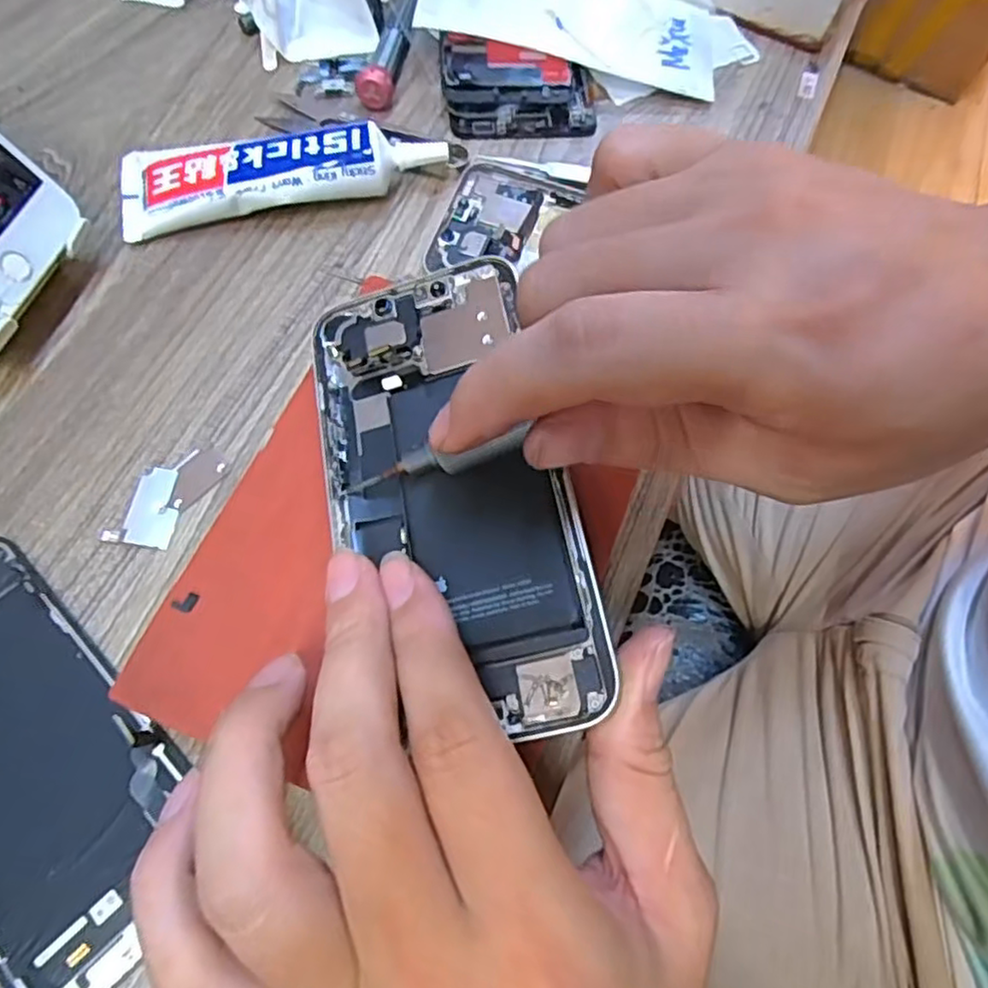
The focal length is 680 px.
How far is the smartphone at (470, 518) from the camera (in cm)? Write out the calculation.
Opposite edges: (392, 286), (515, 741)
Physical size parallel to the image plane: about 13.9 cm
Apparent size = sqrt((515 - 392)^2 + (741 - 286)^2) = 471 px
Depth = focal length * physical size / apparent size = 680 * 13.9 / 471 = 20.1 cm
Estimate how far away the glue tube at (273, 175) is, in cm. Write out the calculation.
Opposite edges: (120, 208), (458, 144)
Physical size parallel to the image plane: about 15.0 cm
Apparent size = sqrt((458 - 120)^2 + (208 - 144)^2) = 344 px
Depth = focal length * physical size / apparent size = 680 * 15.0 / 344 = 29.7 cm
